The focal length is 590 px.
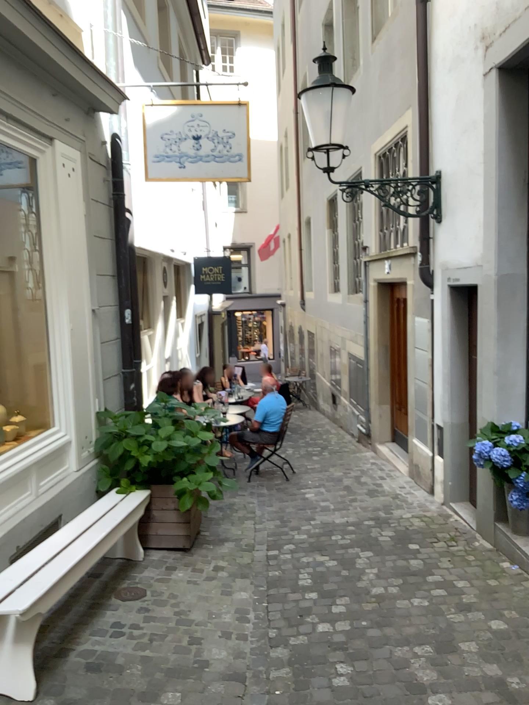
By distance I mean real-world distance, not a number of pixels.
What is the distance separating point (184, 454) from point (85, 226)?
1.87 m

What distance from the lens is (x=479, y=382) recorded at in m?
4.38

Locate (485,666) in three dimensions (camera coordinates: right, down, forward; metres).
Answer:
(1.02, 1.47, 2.74)

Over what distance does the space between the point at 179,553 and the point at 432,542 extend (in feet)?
6.15

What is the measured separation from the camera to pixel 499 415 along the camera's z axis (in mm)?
4262

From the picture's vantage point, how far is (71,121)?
164 inches

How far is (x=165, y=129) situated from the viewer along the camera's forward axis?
4.62 metres

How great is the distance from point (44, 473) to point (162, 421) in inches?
41.5

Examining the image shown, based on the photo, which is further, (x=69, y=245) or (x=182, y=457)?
(x=182, y=457)

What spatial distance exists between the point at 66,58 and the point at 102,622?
3317mm

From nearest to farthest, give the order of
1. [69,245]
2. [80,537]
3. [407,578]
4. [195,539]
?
[80,537]
[407,578]
[69,245]
[195,539]

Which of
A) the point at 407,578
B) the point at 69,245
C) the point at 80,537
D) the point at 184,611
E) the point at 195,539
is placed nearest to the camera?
the point at 80,537

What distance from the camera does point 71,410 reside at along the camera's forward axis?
417cm

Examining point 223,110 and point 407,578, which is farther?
point 223,110

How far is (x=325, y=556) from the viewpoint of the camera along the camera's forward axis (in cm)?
425

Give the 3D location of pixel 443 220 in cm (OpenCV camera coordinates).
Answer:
(147, -108, 490)

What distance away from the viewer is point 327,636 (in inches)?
123

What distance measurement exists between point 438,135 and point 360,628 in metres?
3.88

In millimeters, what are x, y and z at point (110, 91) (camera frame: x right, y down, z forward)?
(-1114, -1862, 4242)

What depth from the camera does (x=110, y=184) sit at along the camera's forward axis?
4.95 m

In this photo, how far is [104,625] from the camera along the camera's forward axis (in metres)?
3.24

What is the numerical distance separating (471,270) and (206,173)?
2175 millimetres
